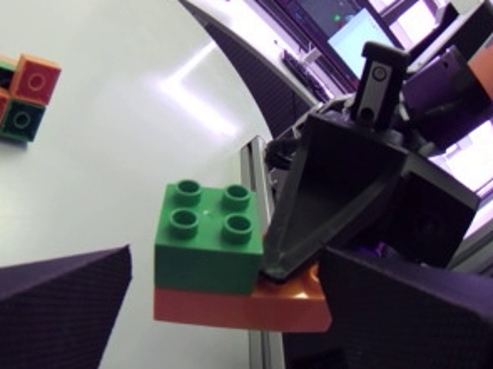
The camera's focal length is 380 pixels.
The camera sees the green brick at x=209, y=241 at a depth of 10.9 centimetres.
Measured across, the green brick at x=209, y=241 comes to 3.1 centimetres.
